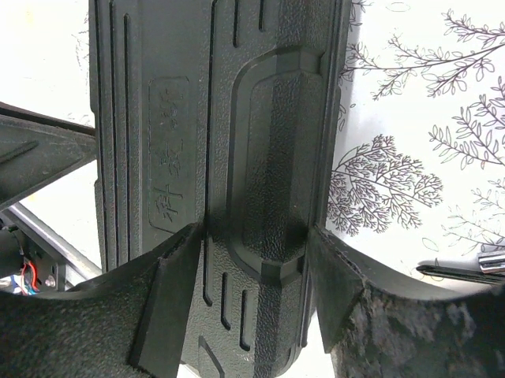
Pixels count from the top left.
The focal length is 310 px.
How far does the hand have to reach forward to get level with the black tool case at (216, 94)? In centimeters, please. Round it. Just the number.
4
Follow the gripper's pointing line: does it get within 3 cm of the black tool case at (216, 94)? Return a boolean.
False
